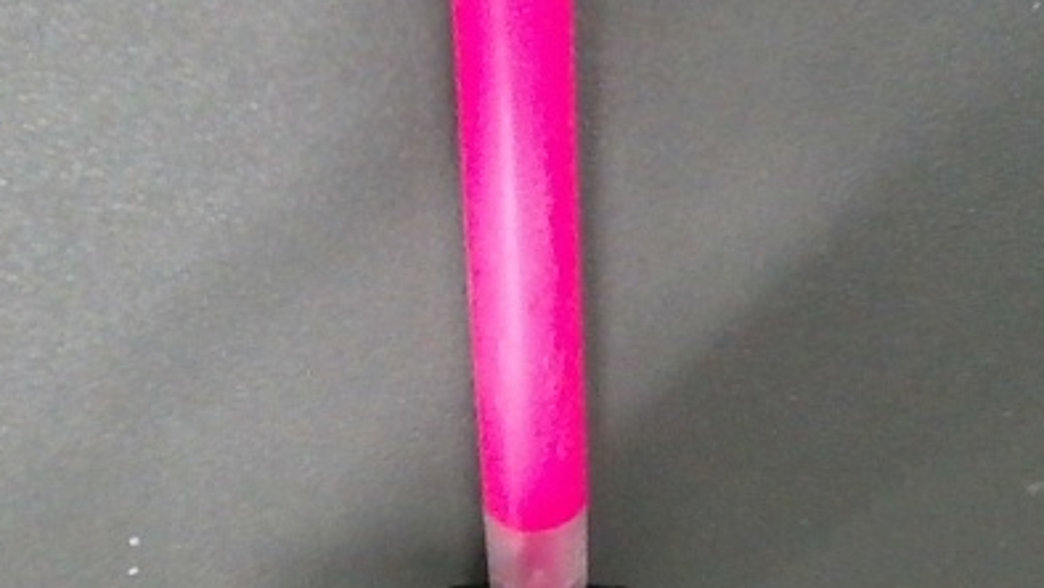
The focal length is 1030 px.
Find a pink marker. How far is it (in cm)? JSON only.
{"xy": [518, 268], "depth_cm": 13.7}
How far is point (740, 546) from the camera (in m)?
0.17
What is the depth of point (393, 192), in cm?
14.7
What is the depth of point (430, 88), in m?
0.14
